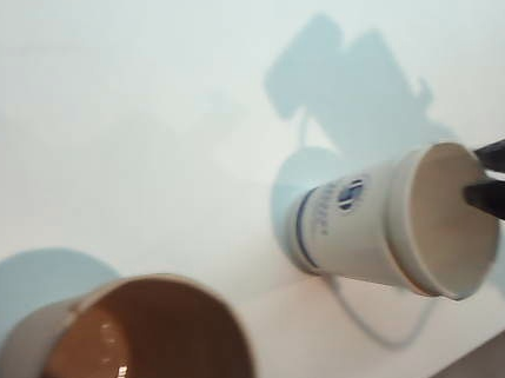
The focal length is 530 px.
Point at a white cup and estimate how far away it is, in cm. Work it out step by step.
Position in the image: (394, 224)
Edge pixels: (374, 166), (412, 290)
Size in pixels = sqrt((412 - 374)^2 + (290 - 166)^2) = 130 px
Physical size: about 6.3 cm
Distance from the camera = focal length * physical size / size in pixels = 530 * 6.3 / 130 = 25.7 cm
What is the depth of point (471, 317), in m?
0.415
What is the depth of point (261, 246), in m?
0.302
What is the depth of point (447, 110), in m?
0.429
